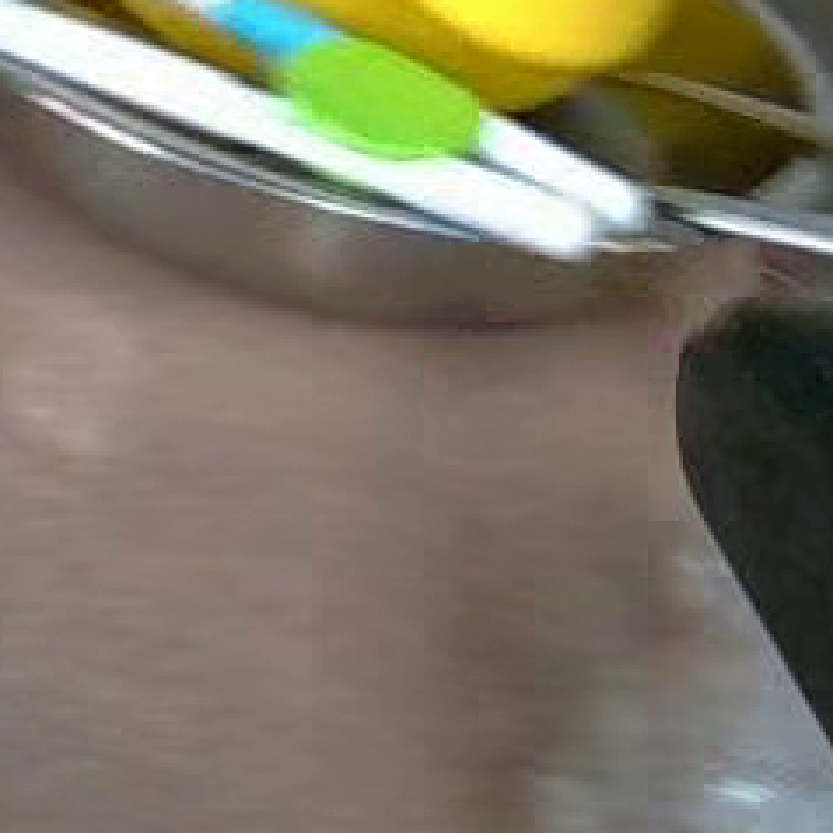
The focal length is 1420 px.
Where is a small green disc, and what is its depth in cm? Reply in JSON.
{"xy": [376, 103], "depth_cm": 18.0}
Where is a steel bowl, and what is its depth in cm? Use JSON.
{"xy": [194, 201], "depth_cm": 18.7}
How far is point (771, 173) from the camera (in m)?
0.216
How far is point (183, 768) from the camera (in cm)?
13.6
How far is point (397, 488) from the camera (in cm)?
17.3
